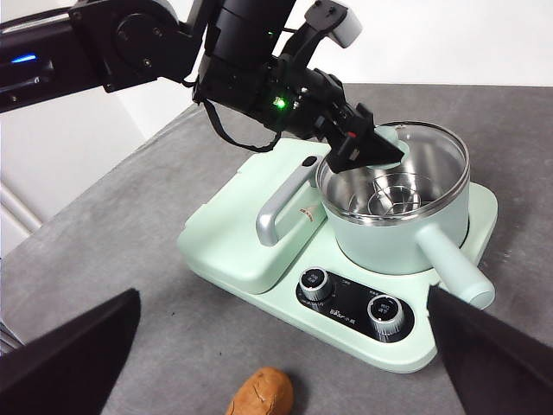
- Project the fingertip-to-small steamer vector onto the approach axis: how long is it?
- 23.3 cm.
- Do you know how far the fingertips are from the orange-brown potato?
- I'd put it at 30.5 cm.
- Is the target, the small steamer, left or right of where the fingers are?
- From what I can see, right.
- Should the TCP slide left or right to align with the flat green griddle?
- Left, no doubt.
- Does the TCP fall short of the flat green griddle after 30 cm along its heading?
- Yes
